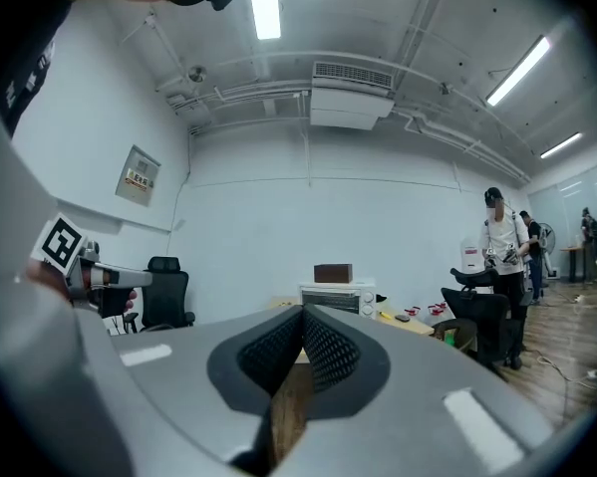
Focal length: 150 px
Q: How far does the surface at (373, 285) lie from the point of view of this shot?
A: 662 millimeters
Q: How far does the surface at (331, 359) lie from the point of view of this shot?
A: 66 millimeters
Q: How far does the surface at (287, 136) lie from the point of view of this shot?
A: 1923 millimeters
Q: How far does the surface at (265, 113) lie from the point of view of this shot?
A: 1812 millimeters
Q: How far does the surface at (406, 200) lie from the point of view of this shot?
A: 1716 millimeters
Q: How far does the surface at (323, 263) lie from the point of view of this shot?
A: 1651 millimeters
